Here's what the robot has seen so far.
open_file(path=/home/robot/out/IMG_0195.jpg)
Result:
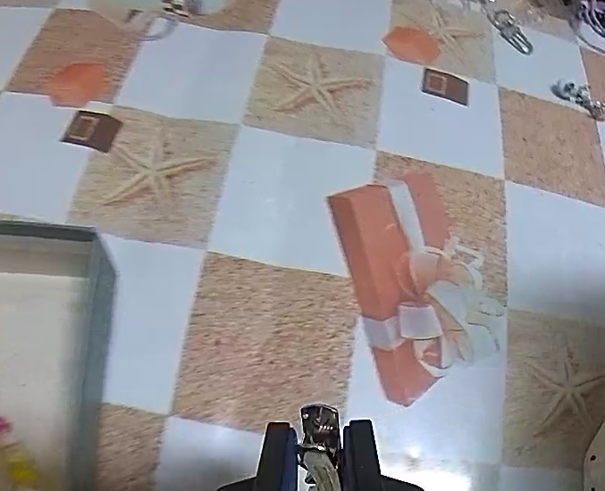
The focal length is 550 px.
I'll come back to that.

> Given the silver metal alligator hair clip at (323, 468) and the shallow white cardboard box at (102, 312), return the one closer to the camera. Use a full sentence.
The silver metal alligator hair clip is the nearer one.
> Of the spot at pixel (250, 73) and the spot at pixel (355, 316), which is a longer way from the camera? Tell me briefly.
The more distant is the spot at pixel (250, 73).
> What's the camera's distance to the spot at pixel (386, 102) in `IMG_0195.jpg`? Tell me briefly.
About 270 mm.
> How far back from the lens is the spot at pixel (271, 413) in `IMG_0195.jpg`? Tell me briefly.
Roughly 195 mm.
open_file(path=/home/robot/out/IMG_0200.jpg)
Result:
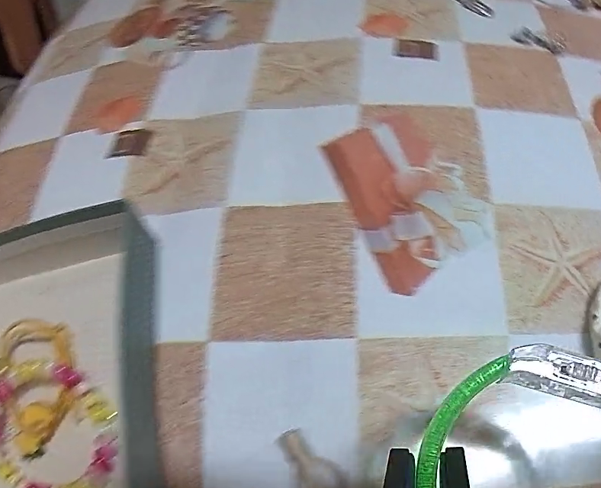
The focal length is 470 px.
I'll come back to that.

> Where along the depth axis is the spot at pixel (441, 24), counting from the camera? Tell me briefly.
293 mm from the camera.
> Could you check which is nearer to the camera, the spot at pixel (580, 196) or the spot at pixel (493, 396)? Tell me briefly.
That's the spot at pixel (493, 396).
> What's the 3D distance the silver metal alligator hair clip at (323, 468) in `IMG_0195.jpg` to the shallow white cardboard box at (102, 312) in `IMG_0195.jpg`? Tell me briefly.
My estimate is 103 mm.
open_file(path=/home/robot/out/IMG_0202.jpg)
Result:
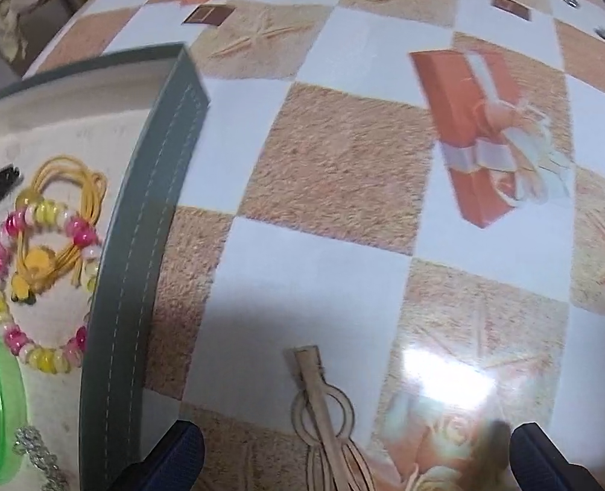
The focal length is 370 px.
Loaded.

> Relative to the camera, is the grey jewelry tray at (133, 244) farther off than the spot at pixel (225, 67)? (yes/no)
no
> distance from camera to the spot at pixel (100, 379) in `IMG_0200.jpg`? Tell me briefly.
Approximately 192 mm.
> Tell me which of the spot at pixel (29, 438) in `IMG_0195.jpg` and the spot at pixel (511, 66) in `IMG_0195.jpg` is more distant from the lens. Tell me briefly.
The spot at pixel (511, 66) in `IMG_0195.jpg`, I'd say.
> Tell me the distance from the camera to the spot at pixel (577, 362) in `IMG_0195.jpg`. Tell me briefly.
Approximately 216 mm.
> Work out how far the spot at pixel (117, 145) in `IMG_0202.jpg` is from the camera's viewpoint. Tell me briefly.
That's 148 mm.
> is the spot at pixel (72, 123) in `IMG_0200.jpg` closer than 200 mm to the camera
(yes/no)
no
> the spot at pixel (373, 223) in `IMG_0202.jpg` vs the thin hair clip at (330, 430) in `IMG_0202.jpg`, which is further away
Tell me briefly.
The spot at pixel (373, 223) in `IMG_0202.jpg` is further.
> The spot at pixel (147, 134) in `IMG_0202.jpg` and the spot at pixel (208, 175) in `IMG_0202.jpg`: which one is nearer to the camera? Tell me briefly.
Looks like the spot at pixel (147, 134) in `IMG_0202.jpg`.
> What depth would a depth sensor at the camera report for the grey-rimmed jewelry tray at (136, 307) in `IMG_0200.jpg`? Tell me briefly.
Looks like 186 mm.
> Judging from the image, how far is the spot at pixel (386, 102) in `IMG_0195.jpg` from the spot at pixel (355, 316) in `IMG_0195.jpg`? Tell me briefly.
It's about 116 mm.
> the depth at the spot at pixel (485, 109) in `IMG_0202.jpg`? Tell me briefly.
Depth: 144 mm.
